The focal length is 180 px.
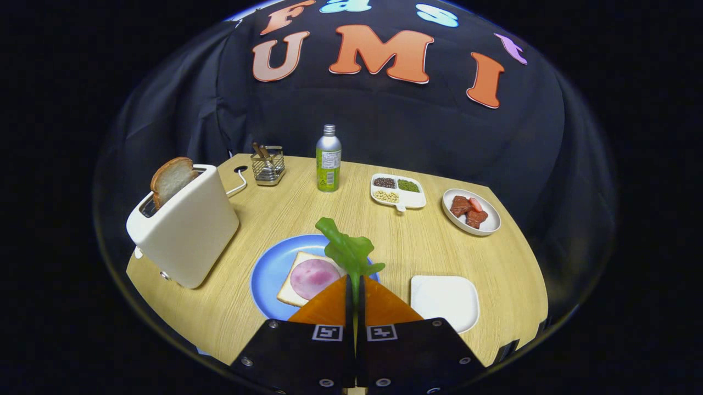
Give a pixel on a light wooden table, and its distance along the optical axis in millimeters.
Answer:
[258,216], 378 millimeters

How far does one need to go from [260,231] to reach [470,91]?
84.2 cm

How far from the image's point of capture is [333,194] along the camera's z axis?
0.490 meters

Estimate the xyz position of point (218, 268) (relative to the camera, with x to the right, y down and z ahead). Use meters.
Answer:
(-0.258, 0.137, 0.243)

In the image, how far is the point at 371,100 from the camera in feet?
1.827

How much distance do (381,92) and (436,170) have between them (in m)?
0.427

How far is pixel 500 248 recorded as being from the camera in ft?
1.155

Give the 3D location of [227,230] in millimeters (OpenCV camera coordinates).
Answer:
(-254, 57, 288)

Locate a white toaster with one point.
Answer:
[187, 230]

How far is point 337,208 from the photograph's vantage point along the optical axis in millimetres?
443

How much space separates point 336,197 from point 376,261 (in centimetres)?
23.6

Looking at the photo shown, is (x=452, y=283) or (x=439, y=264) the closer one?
(x=452, y=283)

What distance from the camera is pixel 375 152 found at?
2.294 feet

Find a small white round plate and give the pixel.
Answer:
(471, 212)

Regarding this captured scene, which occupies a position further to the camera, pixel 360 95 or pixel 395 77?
pixel 360 95

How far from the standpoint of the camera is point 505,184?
0.644m

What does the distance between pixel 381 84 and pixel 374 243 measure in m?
0.607

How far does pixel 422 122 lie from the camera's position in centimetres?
57.4

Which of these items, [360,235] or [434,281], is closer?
[434,281]

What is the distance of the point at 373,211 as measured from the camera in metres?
0.446
